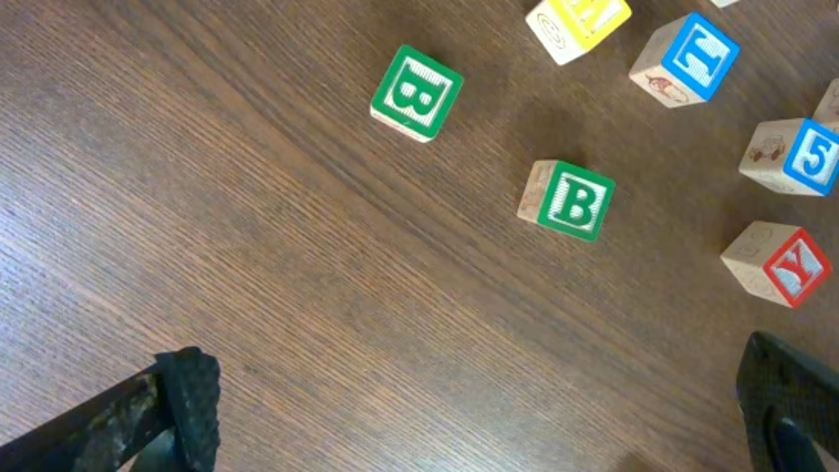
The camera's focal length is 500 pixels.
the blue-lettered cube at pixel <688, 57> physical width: 4 cm.
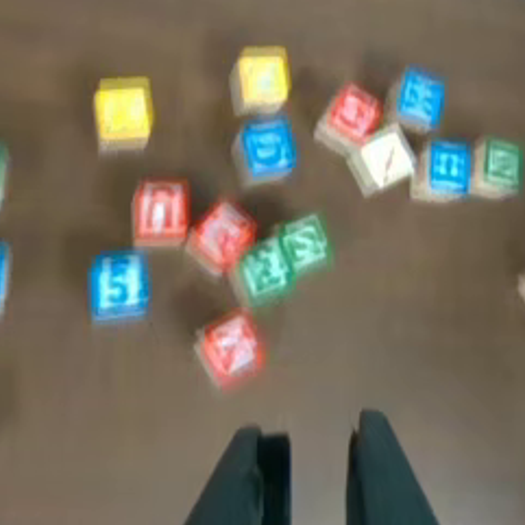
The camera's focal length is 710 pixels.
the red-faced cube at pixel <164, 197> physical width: 3 cm.
